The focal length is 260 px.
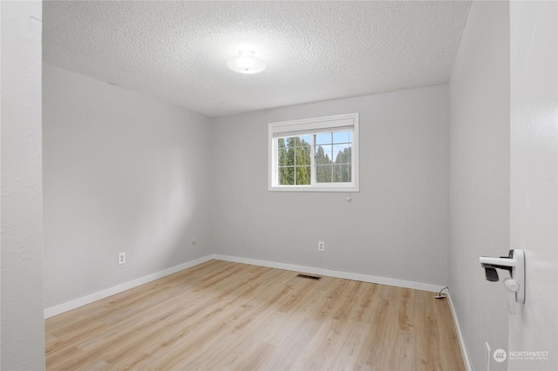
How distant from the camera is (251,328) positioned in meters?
2.23

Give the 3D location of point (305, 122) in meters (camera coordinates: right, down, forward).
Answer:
(0.38, -0.90, 3.72)

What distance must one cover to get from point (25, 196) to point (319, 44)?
211 cm

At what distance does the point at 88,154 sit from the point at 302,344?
9.12 ft

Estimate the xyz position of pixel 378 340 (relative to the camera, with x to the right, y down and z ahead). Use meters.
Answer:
(0.78, 1.21, 2.04)

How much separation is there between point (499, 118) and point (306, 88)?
228 centimetres

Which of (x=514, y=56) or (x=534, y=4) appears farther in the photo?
(x=514, y=56)

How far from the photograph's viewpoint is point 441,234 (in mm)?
2957

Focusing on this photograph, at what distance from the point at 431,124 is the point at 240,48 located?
2267mm

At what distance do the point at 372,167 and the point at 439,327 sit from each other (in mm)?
1807

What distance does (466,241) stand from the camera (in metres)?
1.76

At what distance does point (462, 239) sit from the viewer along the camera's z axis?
193 centimetres

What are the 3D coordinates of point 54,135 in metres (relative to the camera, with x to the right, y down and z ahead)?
(-2.12, -0.47, 2.48)

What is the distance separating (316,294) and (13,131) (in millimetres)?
2863

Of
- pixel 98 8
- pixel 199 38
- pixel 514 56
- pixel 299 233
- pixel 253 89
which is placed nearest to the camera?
pixel 514 56

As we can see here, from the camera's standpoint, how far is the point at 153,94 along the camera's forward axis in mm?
3301

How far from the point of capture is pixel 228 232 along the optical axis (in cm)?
429

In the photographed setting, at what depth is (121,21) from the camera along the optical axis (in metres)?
1.84

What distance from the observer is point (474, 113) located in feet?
5.05

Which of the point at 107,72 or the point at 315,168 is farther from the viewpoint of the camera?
the point at 315,168

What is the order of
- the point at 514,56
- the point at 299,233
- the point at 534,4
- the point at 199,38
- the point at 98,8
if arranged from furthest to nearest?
the point at 299,233, the point at 199,38, the point at 98,8, the point at 514,56, the point at 534,4

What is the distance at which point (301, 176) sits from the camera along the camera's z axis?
389cm

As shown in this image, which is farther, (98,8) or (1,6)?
(98,8)
